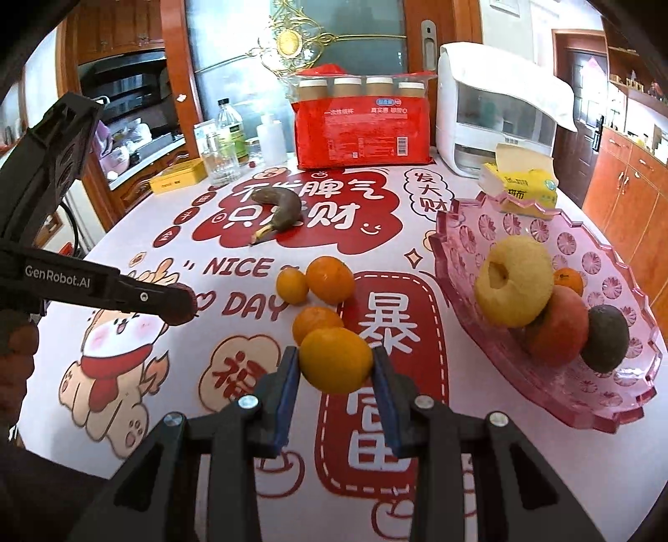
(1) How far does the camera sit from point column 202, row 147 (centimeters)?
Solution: 59.7 cm.
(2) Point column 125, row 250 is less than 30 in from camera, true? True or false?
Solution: True.
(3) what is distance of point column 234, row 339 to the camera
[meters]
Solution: 0.219 m.
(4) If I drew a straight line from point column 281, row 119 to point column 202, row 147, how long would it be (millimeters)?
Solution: 247 mm.
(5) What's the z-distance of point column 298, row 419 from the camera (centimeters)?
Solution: 16.6 cm.
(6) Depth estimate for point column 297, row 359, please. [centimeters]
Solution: 10.8 cm.
